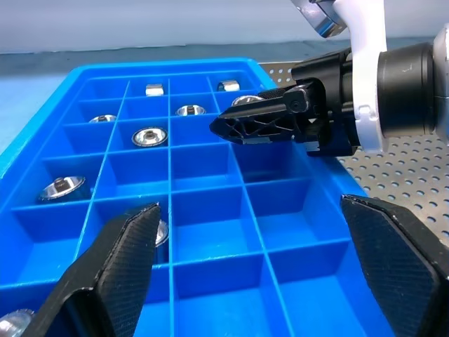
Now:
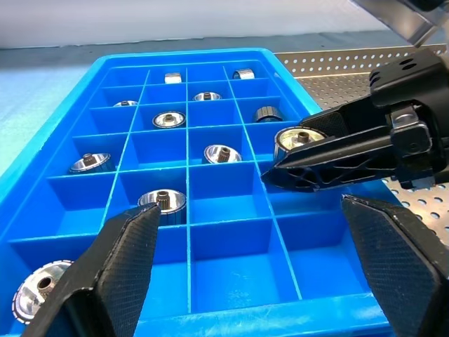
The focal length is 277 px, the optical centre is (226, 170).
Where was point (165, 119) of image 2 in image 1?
[145, 136]
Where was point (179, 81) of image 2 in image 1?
[161, 94]
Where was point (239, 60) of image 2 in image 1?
[224, 70]
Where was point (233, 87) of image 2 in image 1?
[217, 100]
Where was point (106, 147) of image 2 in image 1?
[80, 170]
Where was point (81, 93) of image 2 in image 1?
[52, 108]
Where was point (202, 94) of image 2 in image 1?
[185, 107]
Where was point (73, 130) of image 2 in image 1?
[43, 151]
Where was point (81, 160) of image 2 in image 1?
[52, 185]
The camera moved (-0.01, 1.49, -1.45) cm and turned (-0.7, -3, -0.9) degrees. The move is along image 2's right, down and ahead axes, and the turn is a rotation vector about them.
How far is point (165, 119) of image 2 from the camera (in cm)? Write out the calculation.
Match in image 1: (145, 136)
Lens distortion: small
Without the rotation = (145, 136) rotated by (0.7, 3, 0.9) degrees = (161, 132)
Parallax in y = 132 − 119 = 13 px
Pixels from centre = 132 − 170 = -38 px
Depth = (focal length × move down − pixels from centre × move ahead) ÷ parallax = (277 × 1.49 − (-38) × (-1.45)) ÷ 13 = (412.73 − 55.1) ÷ 13 = 357.63 ÷ 13 = 27.5 cm
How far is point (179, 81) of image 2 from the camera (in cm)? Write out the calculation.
Match in image 1: (161, 94)
Lens distortion: small
Without the rotation = (161, 94) rotated by (0.7, 3, 0.9) degrees = (177, 90)
Parallax in y = 90 − 81 = 9 px, too small to triangulate
Estimated depth ≈ 34.4 cm
